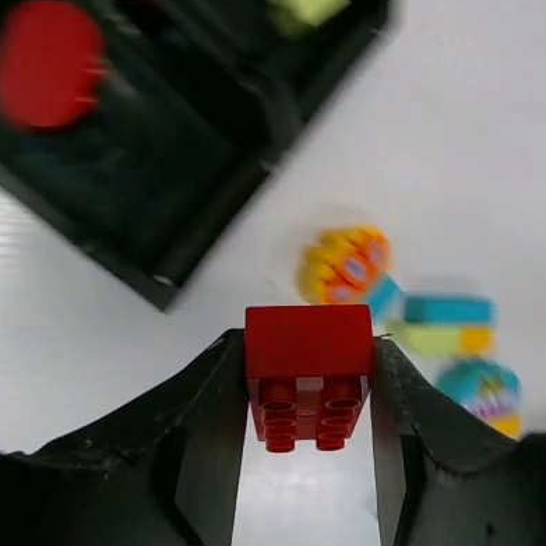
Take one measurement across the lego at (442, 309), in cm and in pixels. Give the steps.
Actual size ≈ 6.9 cm
Endpoints: (405, 308), (493, 311)
Size in the image = √((493 − 405)² + (311 − 308)²) = 88 px
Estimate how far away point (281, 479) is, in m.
0.378
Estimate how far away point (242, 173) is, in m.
0.308
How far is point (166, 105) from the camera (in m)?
0.324
